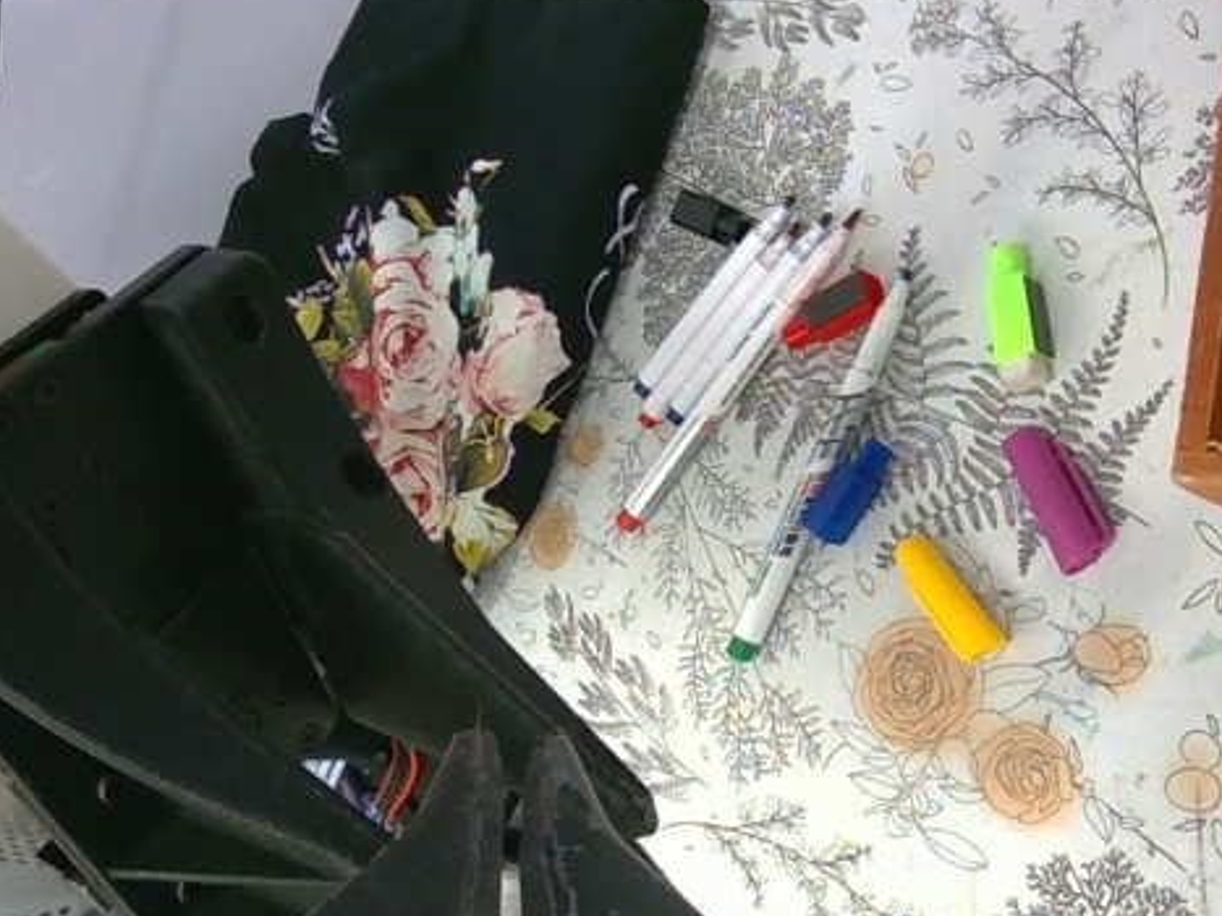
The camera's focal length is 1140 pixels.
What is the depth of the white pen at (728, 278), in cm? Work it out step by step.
Real size ~ 8.4 cm
Edge pixels: (637, 388), (794, 199)
Size in the image = sqrt((794 - 637)**2 + (388 - 199)**2) = 246 px
Distance from the camera = focal length * real size / size in the image = 1140 * 8.4 / 246 = 38.9 cm
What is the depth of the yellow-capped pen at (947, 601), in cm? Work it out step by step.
Real size ~ 4.1 cm
Edge pixels: (900, 542), (988, 654)
Size in the image = sqrt((988 - 900)**2 + (654 - 542)**2) = 142 px
Distance from the camera = focal length * real size / size in the image = 1140 * 4.1 / 142 = 32.9 cm
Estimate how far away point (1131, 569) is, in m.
0.292
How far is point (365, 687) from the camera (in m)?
0.219
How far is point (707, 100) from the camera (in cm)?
41.8
